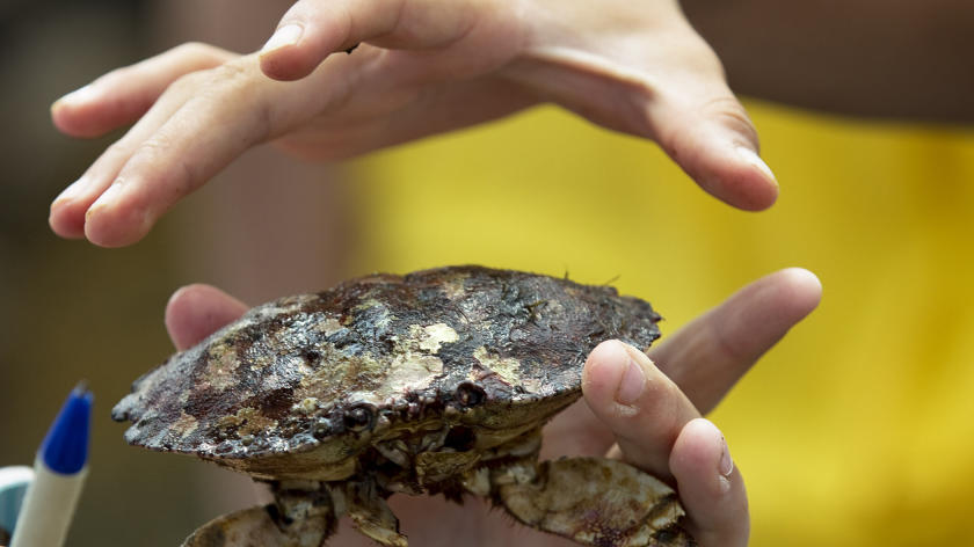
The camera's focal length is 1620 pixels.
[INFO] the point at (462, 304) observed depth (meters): 0.352
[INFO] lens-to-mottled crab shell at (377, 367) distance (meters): 0.336
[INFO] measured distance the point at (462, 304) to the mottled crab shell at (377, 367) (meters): 0.028
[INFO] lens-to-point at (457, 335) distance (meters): 0.344
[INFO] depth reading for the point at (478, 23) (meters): 0.387
